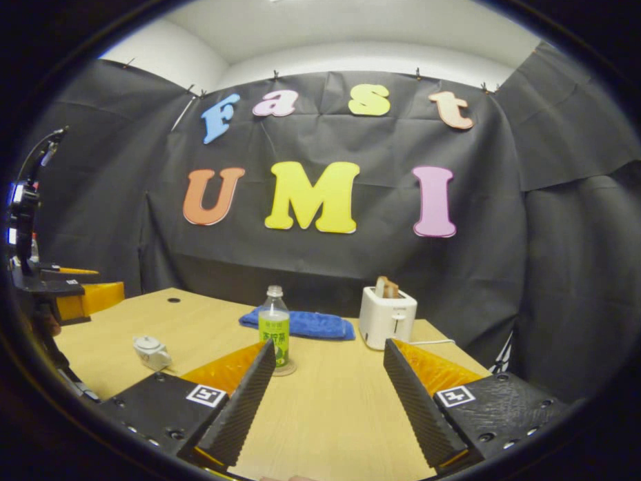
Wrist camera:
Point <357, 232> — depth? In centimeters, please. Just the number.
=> 74.5
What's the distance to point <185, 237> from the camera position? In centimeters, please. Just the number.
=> 89.4
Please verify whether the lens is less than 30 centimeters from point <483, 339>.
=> No.
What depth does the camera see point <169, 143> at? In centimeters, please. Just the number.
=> 100.1
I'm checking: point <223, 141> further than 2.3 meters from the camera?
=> No.
